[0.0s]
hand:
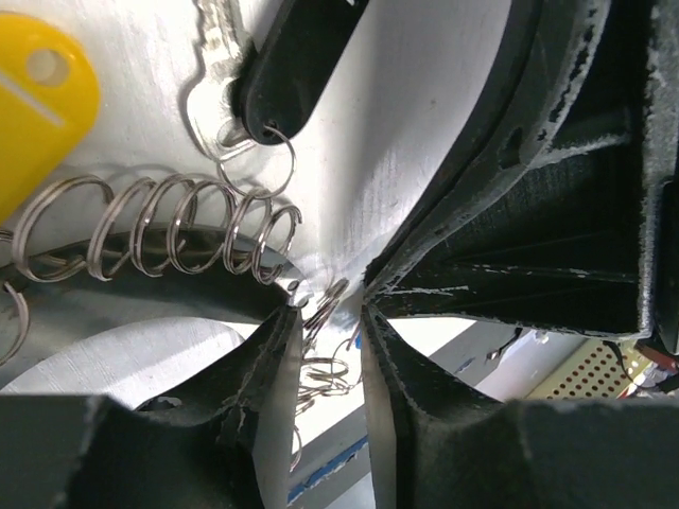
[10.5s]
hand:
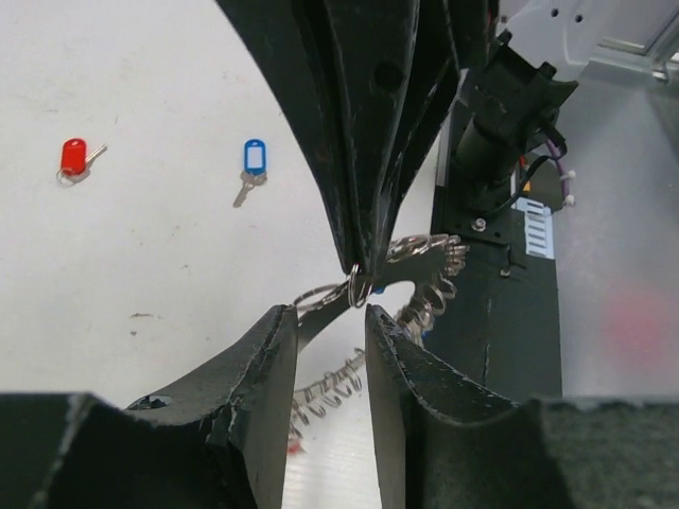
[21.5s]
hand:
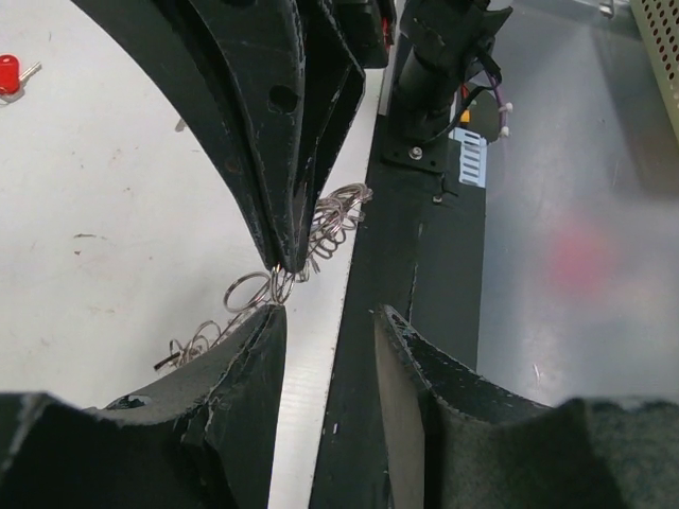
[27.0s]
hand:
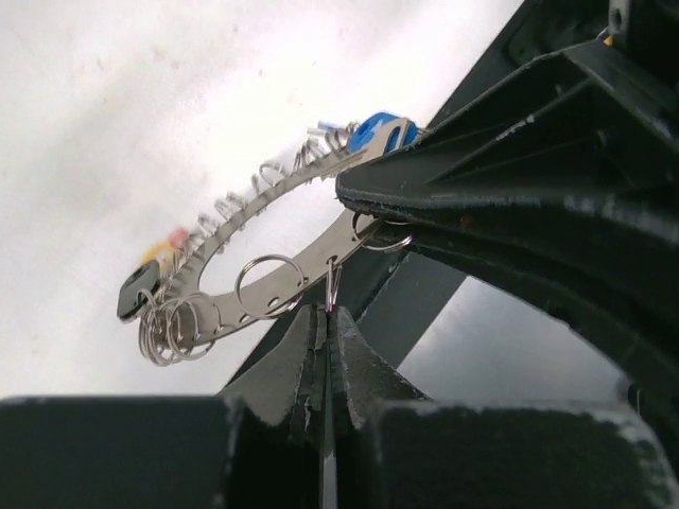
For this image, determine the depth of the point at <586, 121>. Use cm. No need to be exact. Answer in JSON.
{"result_cm": 12}

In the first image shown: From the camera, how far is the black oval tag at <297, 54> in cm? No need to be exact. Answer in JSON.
{"result_cm": 10}

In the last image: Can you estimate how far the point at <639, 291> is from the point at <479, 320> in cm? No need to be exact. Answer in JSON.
{"result_cm": 39}

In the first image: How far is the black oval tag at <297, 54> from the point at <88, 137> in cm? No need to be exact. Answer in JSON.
{"result_cm": 5}

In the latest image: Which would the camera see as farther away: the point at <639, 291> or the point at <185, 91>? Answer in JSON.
{"result": "point at <185, 91>"}

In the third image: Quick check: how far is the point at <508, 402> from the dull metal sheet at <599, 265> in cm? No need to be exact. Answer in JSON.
{"result_cm": 48}

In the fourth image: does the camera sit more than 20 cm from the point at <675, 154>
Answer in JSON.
{"result": false}

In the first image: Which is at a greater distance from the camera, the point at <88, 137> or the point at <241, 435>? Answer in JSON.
{"result": "point at <88, 137>"}

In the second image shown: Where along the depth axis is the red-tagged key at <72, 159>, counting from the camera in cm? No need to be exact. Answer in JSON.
{"result_cm": 44}

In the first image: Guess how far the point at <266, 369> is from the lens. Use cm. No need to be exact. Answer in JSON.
{"result_cm": 9}

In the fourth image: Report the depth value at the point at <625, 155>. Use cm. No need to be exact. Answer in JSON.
{"result_cm": 11}

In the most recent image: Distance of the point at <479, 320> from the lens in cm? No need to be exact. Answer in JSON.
{"result_cm": 46}

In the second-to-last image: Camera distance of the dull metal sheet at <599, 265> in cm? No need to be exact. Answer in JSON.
{"result_cm": 48}

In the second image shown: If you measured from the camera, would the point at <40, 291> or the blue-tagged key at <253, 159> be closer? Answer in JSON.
{"result": "point at <40, 291>"}

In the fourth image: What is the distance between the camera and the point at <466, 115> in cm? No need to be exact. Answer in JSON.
{"result_cm": 14}

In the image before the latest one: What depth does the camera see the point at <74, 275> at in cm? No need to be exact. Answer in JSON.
{"result_cm": 37}

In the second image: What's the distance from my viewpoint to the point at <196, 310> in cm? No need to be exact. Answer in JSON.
{"result_cm": 39}

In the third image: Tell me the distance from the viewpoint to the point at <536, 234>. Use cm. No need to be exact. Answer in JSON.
{"result_cm": 48}

